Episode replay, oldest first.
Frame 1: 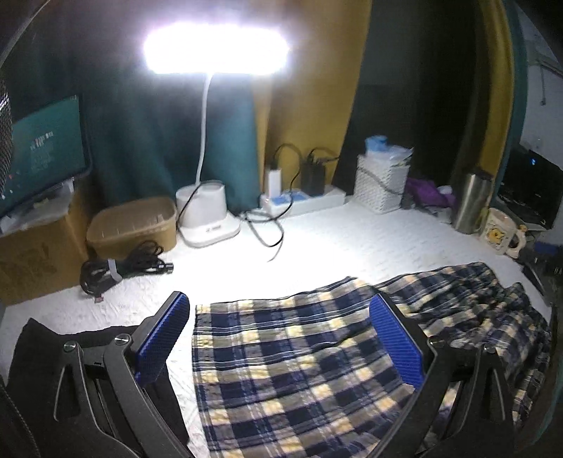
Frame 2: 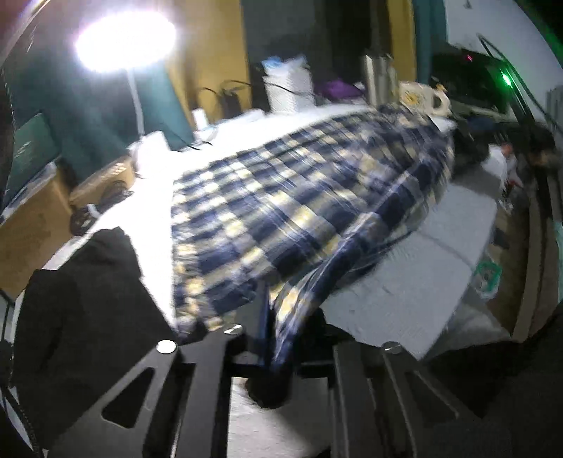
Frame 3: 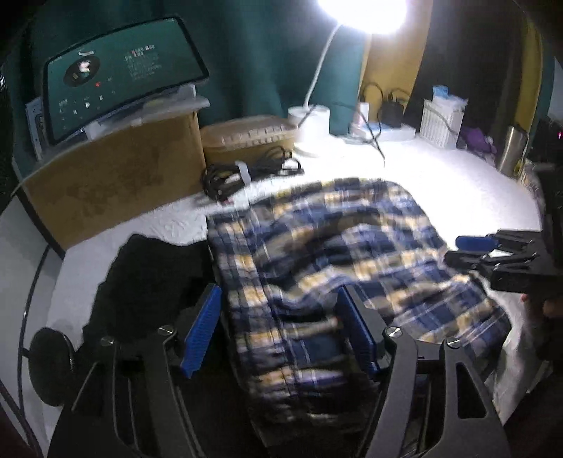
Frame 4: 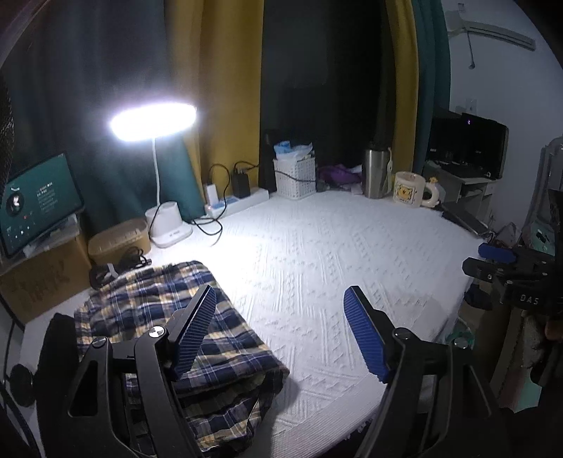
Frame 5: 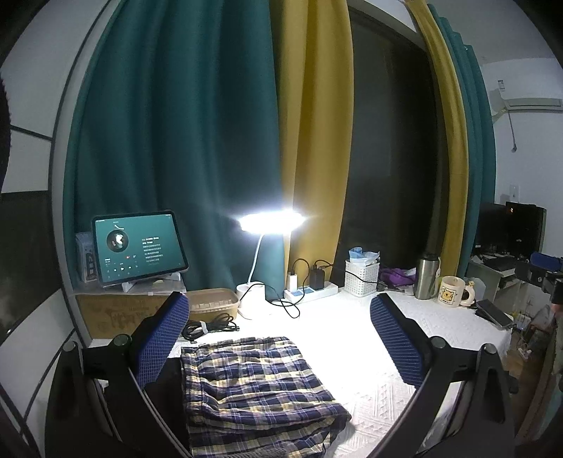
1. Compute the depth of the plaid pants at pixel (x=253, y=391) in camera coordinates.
Around 280 millimetres
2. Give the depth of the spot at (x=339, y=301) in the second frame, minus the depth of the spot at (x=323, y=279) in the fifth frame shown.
-572 millimetres
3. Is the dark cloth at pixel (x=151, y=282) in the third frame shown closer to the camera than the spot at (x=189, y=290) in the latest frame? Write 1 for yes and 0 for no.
1
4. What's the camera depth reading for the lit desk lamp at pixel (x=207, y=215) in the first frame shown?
Around 363 millimetres
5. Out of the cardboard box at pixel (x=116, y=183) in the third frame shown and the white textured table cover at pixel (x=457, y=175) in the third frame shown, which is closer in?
The cardboard box
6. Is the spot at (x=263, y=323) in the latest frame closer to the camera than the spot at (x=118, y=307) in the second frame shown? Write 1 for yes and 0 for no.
0
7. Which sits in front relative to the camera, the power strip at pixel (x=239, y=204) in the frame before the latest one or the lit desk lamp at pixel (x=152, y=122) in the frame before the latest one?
The lit desk lamp
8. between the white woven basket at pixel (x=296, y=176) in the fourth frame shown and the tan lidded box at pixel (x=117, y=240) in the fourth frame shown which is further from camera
The white woven basket
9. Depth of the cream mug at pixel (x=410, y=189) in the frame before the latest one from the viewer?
Around 505 millimetres
